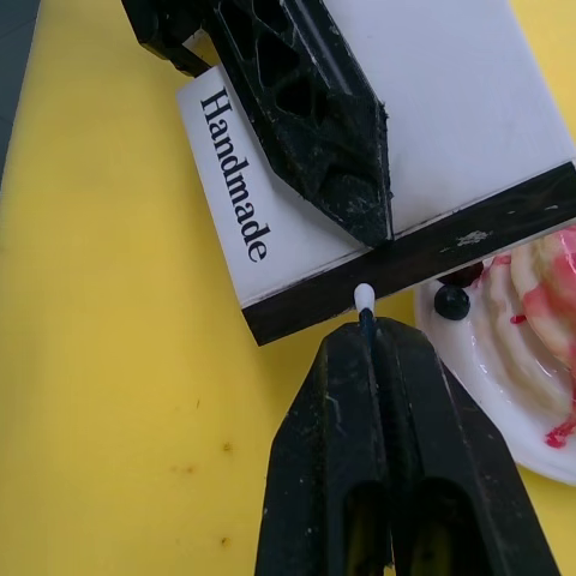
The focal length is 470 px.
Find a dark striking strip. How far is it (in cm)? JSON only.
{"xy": [551, 198], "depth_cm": 9.4}
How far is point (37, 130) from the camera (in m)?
0.20
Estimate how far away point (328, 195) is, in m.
0.11
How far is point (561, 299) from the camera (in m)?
0.14
